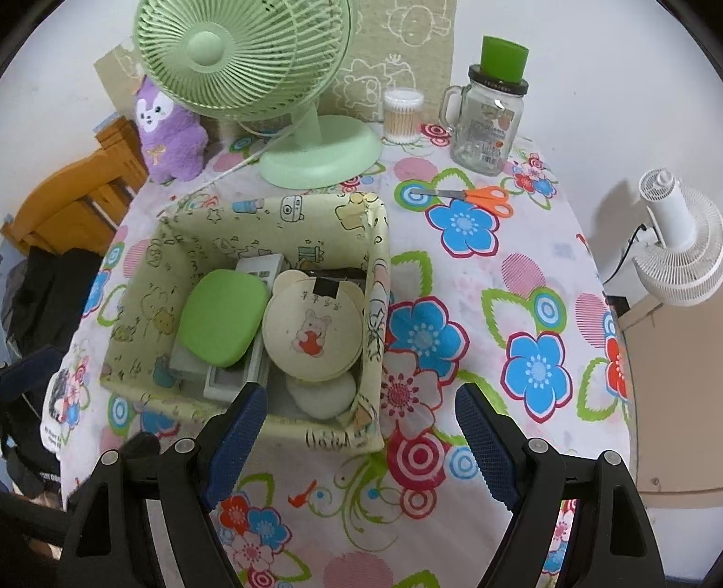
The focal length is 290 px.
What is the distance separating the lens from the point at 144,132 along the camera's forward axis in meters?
0.30

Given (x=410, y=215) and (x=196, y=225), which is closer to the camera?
(x=196, y=225)

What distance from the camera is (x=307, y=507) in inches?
6.95

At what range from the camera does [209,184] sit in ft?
1.20

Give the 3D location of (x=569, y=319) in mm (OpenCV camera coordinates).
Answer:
(212, 22, 236)

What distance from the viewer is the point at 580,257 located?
270mm

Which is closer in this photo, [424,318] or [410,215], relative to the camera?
[424,318]

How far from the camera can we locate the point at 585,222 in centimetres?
56.0

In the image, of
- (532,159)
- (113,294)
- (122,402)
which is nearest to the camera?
(122,402)

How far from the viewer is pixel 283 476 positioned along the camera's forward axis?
0.620 ft

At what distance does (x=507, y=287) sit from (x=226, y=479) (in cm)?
27.3

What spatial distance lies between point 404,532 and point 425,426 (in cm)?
9.2

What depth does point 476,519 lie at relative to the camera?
6.37 inches

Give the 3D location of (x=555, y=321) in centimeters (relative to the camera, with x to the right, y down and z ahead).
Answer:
(19.3, 2.4, 23.6)

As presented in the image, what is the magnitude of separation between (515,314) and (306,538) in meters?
0.27

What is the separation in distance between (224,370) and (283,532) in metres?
0.14

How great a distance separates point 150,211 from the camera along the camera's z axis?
35.7cm

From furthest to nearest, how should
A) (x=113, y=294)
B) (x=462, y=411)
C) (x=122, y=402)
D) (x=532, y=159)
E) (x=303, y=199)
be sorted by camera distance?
(x=532, y=159)
(x=113, y=294)
(x=122, y=402)
(x=303, y=199)
(x=462, y=411)

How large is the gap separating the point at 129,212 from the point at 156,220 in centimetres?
10.7

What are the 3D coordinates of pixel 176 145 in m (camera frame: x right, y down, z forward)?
(-0.277, -0.229, 0.322)

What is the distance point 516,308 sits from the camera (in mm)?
245

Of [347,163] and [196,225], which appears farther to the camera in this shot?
[347,163]

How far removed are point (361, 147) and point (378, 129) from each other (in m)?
0.08
